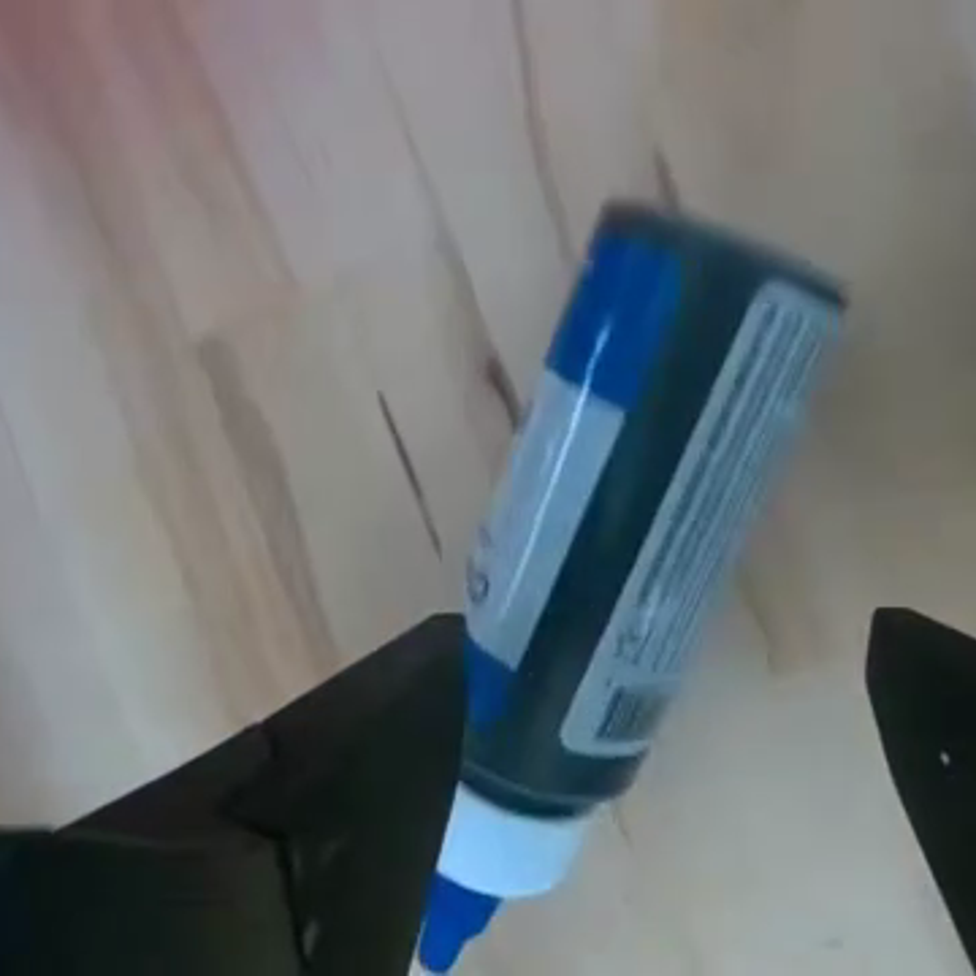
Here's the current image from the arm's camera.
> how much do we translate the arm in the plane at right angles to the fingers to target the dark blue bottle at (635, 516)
Left: 6 mm; up: 16 mm
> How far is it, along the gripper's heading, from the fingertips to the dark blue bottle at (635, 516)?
5 mm
